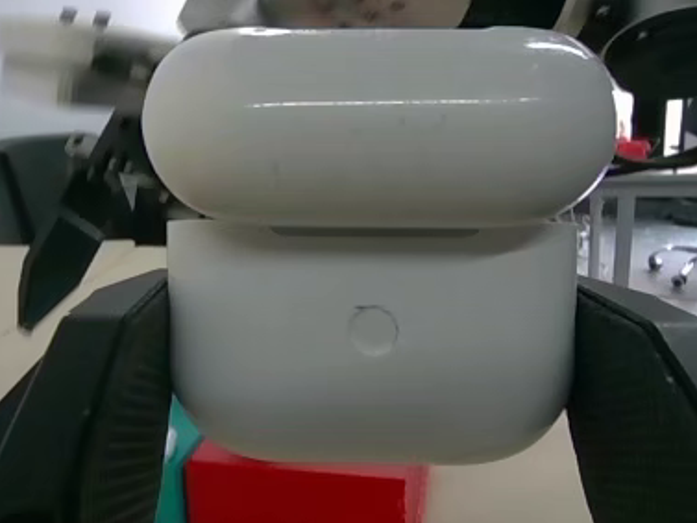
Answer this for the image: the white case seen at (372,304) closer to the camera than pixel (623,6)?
Yes
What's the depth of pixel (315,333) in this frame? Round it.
8 centimeters
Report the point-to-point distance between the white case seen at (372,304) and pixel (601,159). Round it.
3 centimeters
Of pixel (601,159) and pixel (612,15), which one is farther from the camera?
Pixel (612,15)
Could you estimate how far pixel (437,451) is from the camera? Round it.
9 centimeters
